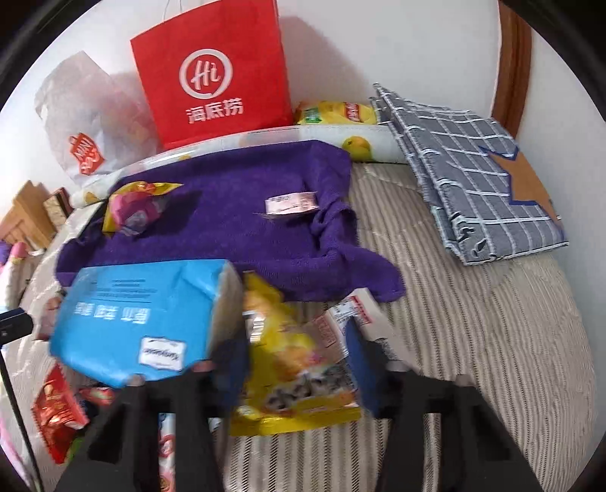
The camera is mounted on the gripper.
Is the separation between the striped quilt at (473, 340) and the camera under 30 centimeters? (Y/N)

Y

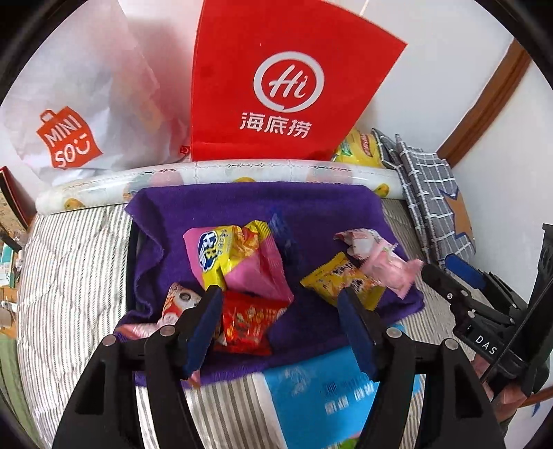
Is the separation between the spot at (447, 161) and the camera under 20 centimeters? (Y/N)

N

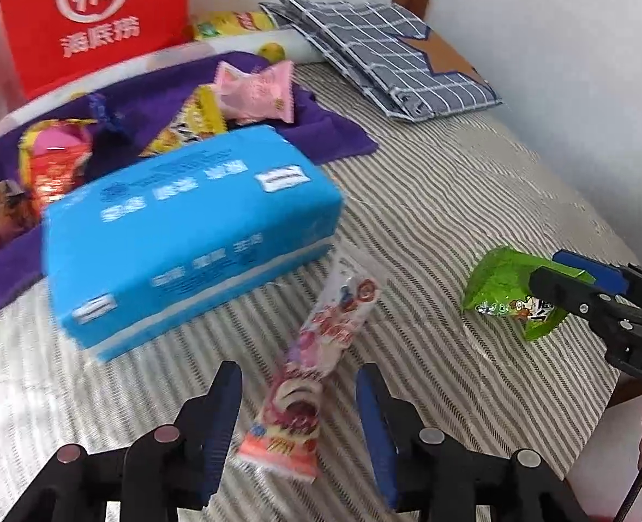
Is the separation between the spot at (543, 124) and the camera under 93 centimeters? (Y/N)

Y

